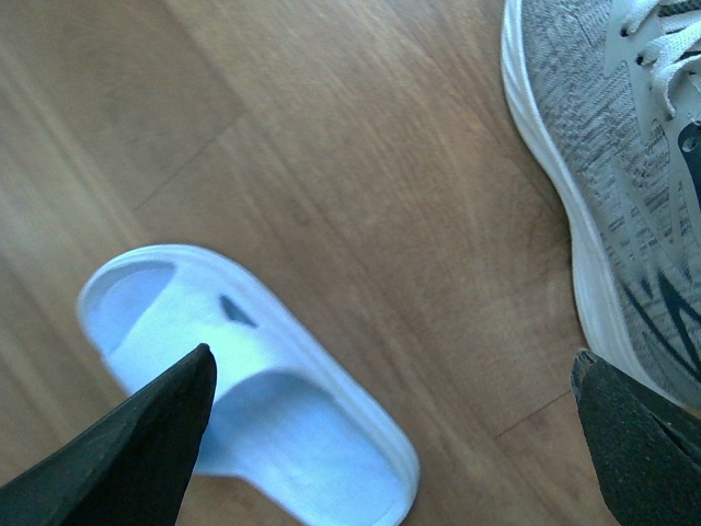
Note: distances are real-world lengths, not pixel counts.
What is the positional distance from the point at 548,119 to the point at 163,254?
0.21m

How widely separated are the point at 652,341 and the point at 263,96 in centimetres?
23.1

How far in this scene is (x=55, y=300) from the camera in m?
0.30

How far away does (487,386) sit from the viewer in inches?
9.79

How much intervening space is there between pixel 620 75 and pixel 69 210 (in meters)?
0.32

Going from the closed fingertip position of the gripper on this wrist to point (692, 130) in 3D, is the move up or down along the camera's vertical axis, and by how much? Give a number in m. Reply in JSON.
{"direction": "up", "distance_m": 0.065}

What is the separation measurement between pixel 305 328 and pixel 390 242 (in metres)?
0.07

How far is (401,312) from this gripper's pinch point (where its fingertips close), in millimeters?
152

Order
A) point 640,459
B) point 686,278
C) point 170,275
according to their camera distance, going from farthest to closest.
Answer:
point 170,275, point 686,278, point 640,459

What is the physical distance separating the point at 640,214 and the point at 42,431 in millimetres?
390

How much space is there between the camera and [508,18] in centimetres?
21.3

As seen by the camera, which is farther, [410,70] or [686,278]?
[410,70]

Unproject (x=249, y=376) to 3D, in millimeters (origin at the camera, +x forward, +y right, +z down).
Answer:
(218, -50, 54)

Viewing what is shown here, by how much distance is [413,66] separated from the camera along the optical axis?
238mm

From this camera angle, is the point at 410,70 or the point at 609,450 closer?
the point at 609,450

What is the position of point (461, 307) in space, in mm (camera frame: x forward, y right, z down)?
(247, 63, 22)

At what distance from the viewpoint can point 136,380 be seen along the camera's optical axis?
242 mm

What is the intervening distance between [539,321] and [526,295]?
16 mm

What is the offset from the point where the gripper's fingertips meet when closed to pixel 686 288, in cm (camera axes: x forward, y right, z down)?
(5.1, 11.0, -1.4)

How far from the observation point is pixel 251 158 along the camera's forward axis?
0.854 ft

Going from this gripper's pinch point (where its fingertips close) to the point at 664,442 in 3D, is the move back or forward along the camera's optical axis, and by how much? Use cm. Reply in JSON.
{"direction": "back", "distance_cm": 3.0}

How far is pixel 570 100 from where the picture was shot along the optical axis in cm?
18.3

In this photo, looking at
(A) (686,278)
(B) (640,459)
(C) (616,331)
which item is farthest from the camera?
(C) (616,331)

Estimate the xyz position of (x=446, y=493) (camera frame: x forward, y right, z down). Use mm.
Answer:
(259, 57, 134)

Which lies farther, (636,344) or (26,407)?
(26,407)

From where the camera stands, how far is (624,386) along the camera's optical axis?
0.08 metres

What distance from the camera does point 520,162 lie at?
9.16 inches
